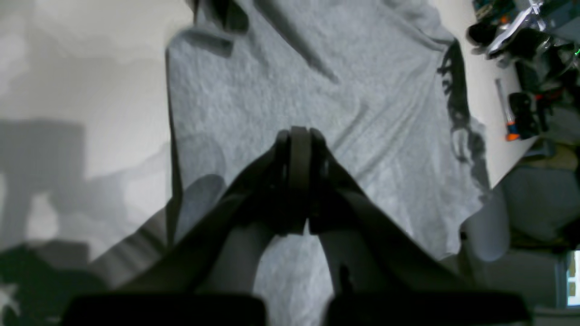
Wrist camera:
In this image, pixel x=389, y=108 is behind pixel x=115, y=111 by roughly six inches.
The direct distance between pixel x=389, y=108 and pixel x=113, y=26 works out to eleven inches.
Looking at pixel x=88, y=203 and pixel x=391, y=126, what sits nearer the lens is pixel x=88, y=203.
